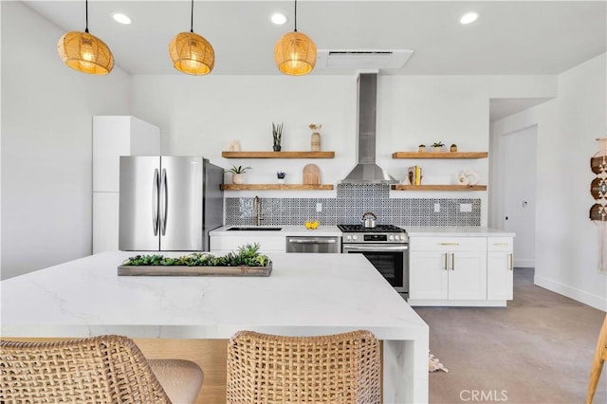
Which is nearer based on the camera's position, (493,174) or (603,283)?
(603,283)

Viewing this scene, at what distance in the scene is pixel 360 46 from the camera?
11.4ft

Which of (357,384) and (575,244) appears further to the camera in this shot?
(575,244)

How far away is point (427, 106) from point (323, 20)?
201 centimetres

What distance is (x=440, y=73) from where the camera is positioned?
4215 mm

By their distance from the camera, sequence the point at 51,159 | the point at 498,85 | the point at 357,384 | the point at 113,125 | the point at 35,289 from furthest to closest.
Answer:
the point at 498,85, the point at 113,125, the point at 51,159, the point at 35,289, the point at 357,384

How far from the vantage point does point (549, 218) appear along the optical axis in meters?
4.45

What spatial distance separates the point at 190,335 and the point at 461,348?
2.55 metres

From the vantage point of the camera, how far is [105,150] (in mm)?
3637

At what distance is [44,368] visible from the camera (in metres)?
0.81

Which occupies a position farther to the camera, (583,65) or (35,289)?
(583,65)

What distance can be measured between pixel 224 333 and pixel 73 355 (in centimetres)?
42

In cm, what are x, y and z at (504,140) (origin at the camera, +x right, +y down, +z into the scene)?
(360, -110, 574)

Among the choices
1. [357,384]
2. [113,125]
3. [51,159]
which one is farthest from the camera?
[113,125]

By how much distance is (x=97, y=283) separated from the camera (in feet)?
5.00

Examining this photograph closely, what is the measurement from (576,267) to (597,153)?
1435mm

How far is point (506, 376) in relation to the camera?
2.32m

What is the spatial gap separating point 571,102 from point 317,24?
3.48m

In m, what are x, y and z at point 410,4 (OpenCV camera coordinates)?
(0.92, -1.70, 2.75)

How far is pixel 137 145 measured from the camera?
3.77 metres

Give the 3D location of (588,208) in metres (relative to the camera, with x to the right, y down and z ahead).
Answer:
(3.42, 0.07, 3.84)

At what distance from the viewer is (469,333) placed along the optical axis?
120 inches

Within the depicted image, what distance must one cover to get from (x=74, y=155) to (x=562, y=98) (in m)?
5.94
